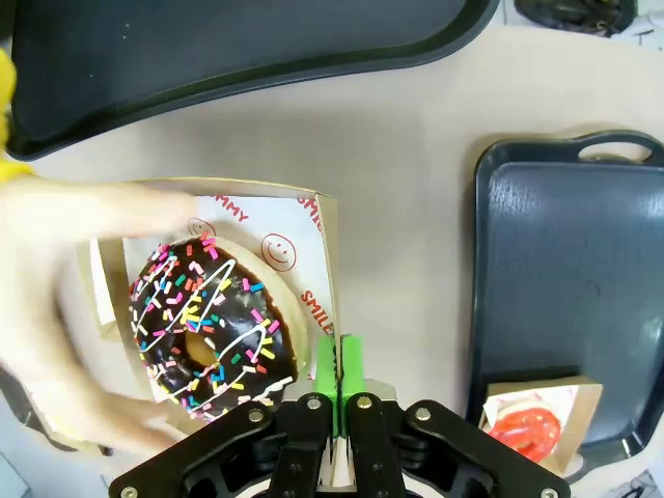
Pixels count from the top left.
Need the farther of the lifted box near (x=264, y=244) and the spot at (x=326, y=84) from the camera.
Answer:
spot at (x=326, y=84)
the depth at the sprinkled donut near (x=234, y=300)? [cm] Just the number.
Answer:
14.5
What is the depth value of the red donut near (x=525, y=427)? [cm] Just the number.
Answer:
32.7
